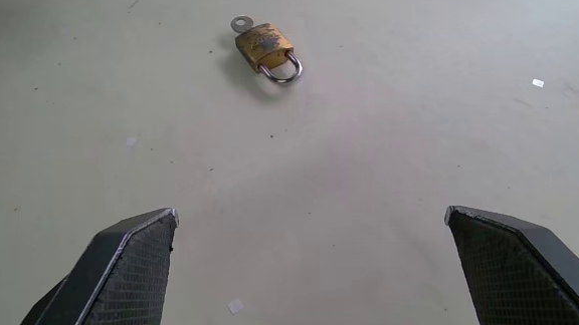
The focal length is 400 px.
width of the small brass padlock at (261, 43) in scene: 2 centimeters
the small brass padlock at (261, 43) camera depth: 21 centimeters
